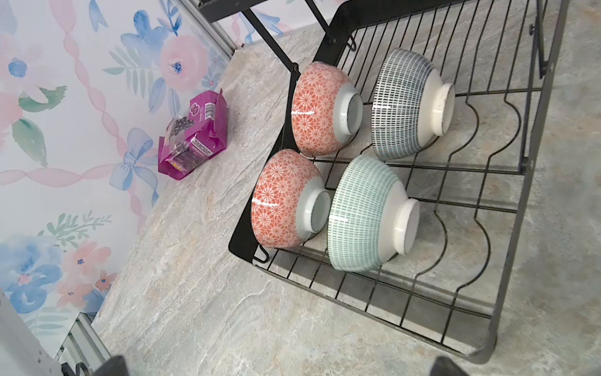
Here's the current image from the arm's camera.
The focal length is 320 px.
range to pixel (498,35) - 0.410 m
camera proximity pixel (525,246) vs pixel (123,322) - Pixel (525,246)
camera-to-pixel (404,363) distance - 0.305 m
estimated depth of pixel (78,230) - 0.657 m
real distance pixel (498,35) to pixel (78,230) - 0.808 m
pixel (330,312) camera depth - 0.368 m
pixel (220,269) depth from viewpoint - 0.501 m
